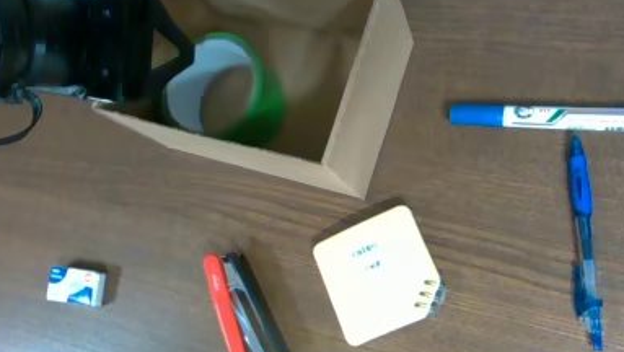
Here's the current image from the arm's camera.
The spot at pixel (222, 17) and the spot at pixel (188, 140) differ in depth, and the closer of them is the spot at pixel (188, 140).
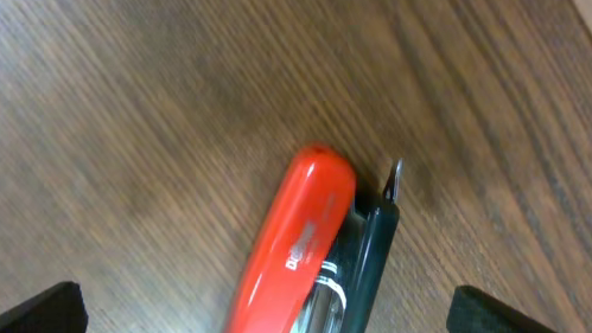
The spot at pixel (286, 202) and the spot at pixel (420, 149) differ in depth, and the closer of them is the spot at pixel (286, 202).
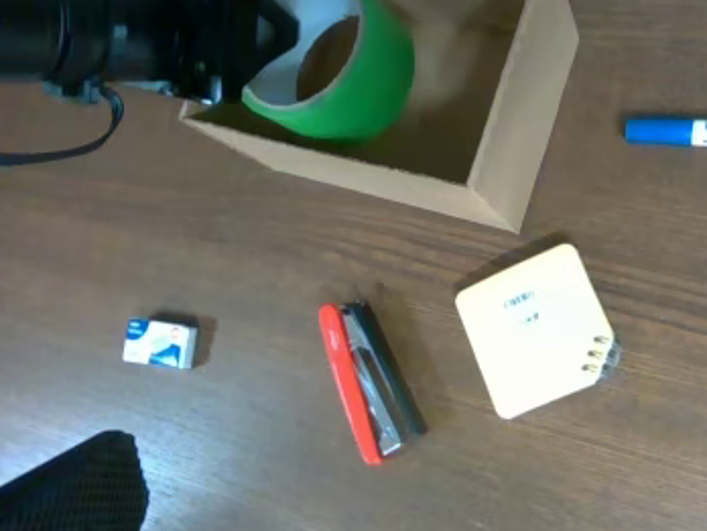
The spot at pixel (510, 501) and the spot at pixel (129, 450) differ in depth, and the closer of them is the spot at pixel (129, 450).
